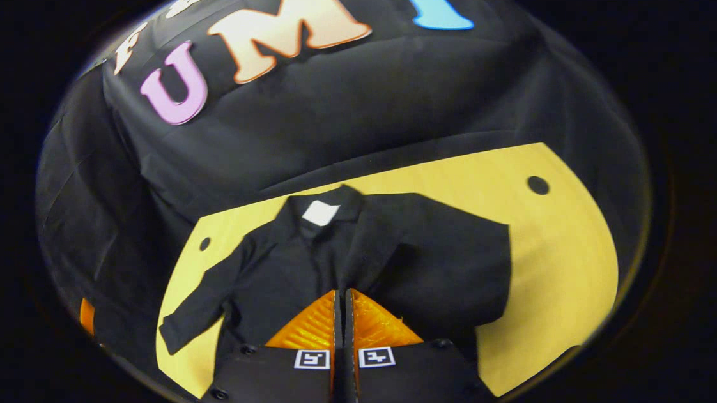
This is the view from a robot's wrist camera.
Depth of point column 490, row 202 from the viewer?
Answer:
32.7 centimetres.
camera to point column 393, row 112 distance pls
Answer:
Roughly 50.2 centimetres.
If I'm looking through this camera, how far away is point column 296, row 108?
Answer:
Roughly 48.2 centimetres.
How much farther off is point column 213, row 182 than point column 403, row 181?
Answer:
Something like 20.4 centimetres.
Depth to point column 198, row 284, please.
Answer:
I'd estimate 37.3 centimetres.
